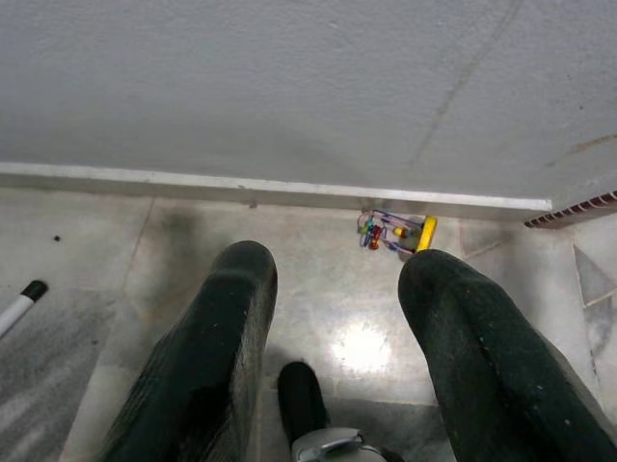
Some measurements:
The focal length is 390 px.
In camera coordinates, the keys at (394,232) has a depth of 69.6 cm.
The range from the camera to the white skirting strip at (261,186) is 62.7 cm.
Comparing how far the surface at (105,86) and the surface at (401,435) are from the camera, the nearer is the surface at (105,86).
